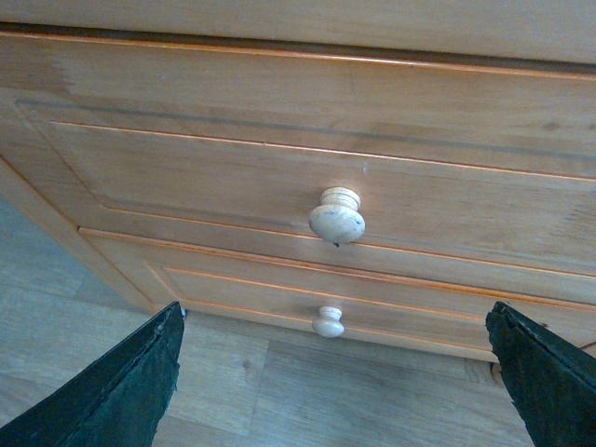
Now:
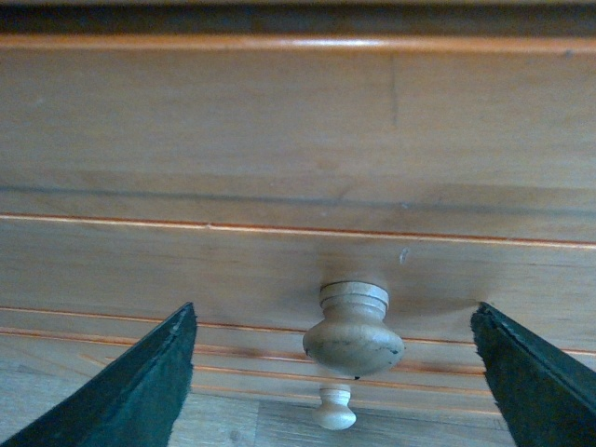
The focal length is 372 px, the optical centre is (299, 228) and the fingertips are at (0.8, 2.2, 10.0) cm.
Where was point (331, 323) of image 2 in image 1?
[324, 204]
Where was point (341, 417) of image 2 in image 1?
[333, 325]
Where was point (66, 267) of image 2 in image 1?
[174, 172]
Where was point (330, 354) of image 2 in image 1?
[322, 220]
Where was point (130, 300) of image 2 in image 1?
[201, 201]
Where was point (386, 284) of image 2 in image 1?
[357, 190]
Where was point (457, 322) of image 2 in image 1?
[400, 224]
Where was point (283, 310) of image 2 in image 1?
[298, 212]
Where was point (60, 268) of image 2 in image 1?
[170, 172]
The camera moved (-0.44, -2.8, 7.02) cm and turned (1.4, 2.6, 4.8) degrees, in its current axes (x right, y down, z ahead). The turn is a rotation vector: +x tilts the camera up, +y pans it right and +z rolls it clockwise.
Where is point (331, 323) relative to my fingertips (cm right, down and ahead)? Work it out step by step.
In image 1: (324, 204)
Lens distortion: small
Without the rotation = (324, 204) rotated by (-1.4, -2.6, -4.8) degrees = (305, 212)
Shift in y = 212 - 323 = -111 px
Pixels from centre = 212 - 228 = -16 px
Depth = (focal length × move down - pixels from centre × move ahead) / shift = (372 × (-2.8) - (-16) × 7.02) / (-111) = (-1041.6 - (-112.32)) / (-111) = -929.28 / (-111) = 8.4 cm
Right of the camera = (x - centre x) × depth / focal length = (331 - 299) × 8.4 / 372 = 0.7 cm
Down from the camera = (y - centre y) × depth / focal length = (323 - 228) × 8.4 / 372 = 2.1 cm
From the fingertips = (right, down, depth) - fingertips = (0.7, 2.1, 8.4) - (0.8, 2.2, 10.0) = (-0.1, -0.1, -1.6) cm
Between the fingers? yes
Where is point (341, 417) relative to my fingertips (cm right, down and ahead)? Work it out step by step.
In image 1: (333, 325)
Lens distortion: small
Without the rotation = (333, 325) rotated by (-1.4, -2.6, -4.8) degrees = (325, 332)
Shift in y = 332 - 417 = -85 px
Pixels from centre = 332 - 228 = 104 px
Depth = (focal length × move down - pixels from centre × move ahead) / shift = (372 × (-2.8) - 104 × 7.02) / (-85) = (-1041.6 - 730.08) / (-85) = -1771.68 / (-85) = 20.8 cm
Right of the camera = (x - centre x) × depth / focal length = (341 - 299) × 20.8 / 372 = 2.3 cm
Down from the camera = (y - centre y) × depth / focal length = (417 - 228) × 20.8 / 372 = 10.6 cm
From the fingertips = (right, down, depth) - fingertips = (2.3, 10.6, 20.8) - (0.8, 2.2, 10.0) = (1.5, 8.4, 10.8) cm
Between the fingers? no
